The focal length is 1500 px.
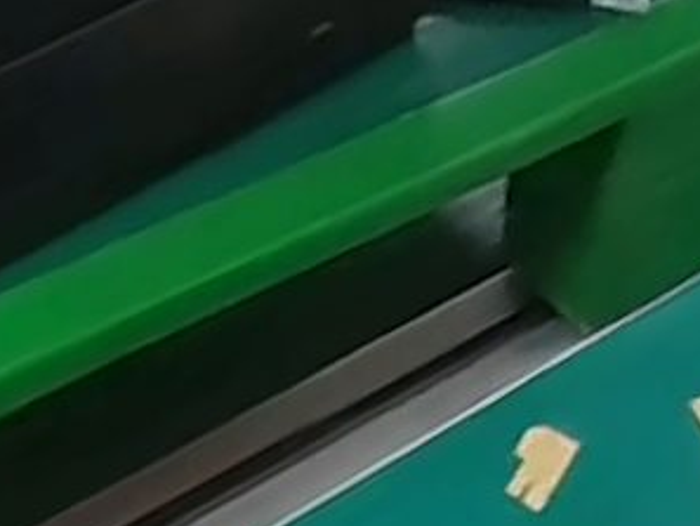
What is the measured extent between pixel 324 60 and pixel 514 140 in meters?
0.05

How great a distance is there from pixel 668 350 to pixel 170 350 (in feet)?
0.77

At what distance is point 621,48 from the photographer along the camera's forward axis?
41.1cm

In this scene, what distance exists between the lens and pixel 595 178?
434 mm

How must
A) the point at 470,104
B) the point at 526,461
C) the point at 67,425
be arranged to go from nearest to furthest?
the point at 470,104 < the point at 526,461 < the point at 67,425

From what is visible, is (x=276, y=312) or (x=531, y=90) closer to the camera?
(x=531, y=90)

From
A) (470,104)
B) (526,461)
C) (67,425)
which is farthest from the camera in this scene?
(67,425)

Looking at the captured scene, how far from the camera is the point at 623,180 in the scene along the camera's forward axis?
1.418 ft

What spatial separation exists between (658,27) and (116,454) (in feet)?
1.01

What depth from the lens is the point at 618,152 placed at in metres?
0.42

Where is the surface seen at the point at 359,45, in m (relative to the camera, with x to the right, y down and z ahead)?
(0.003, -0.057, 0.400)

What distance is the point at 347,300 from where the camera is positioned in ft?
2.02

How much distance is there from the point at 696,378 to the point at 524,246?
0.07 m

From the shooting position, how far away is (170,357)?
621 mm

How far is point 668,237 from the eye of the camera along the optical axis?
1.487 feet

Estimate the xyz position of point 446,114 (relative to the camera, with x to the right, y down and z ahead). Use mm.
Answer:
(25, -38, 385)

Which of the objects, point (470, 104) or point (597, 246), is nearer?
point (470, 104)

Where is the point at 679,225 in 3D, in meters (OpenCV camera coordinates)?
(0.101, -0.012, 0.455)

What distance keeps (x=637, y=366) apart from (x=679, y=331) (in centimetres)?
2.3

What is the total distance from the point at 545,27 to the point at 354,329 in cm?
23.5

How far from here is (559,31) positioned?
0.41m

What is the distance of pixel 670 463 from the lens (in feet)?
1.44

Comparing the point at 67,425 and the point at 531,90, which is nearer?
the point at 531,90
